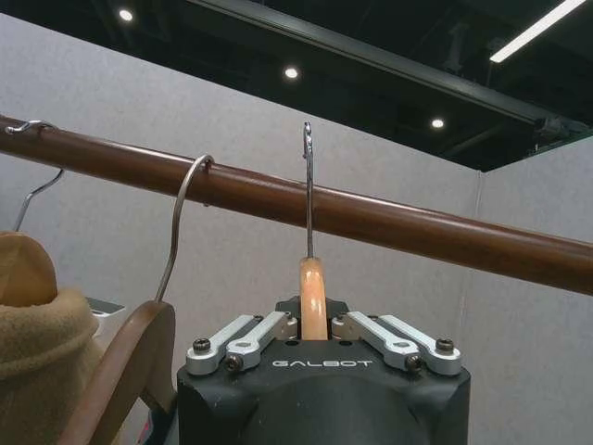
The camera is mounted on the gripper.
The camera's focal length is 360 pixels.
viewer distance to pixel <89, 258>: 90.1 centimetres.
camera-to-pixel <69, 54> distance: 92.5 centimetres.
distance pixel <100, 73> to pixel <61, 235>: 42.6 centimetres.
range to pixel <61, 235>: 89.6 centimetres.
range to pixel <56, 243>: 89.6 centimetres.
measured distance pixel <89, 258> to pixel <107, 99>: 41.0 centimetres.
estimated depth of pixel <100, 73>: 93.4 centimetres.
